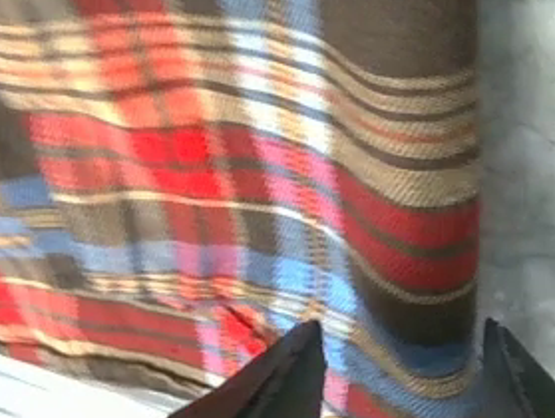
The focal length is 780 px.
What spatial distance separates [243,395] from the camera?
0.11m

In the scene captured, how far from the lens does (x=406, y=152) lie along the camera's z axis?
125mm

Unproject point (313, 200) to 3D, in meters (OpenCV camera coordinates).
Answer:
(0.007, -0.002, 0.156)

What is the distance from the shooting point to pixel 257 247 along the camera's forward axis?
0.18 metres

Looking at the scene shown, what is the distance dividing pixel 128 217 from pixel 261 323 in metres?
0.04

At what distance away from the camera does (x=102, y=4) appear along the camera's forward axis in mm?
147

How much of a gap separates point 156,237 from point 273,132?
49mm

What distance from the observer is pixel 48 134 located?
0.18m

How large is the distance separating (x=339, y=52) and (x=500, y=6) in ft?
0.09

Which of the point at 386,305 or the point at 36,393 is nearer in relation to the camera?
the point at 386,305

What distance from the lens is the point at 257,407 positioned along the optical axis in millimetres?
101

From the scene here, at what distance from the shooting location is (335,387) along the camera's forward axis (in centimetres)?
17.4

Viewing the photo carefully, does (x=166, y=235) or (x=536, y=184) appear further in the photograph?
(x=166, y=235)

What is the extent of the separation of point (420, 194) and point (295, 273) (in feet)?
0.16

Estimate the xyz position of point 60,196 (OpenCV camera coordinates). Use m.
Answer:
(-0.048, -0.003, 0.190)

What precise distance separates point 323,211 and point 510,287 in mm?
42

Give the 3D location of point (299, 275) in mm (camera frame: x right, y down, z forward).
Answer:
(5, 14, 171)

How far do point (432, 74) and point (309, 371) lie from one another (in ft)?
0.18

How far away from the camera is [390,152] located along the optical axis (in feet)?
0.42

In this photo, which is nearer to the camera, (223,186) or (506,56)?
(506,56)

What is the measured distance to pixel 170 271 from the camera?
7.53 inches

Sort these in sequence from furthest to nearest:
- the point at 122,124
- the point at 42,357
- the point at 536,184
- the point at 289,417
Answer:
the point at 42,357, the point at 122,124, the point at 536,184, the point at 289,417

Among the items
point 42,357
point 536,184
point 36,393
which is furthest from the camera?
point 36,393
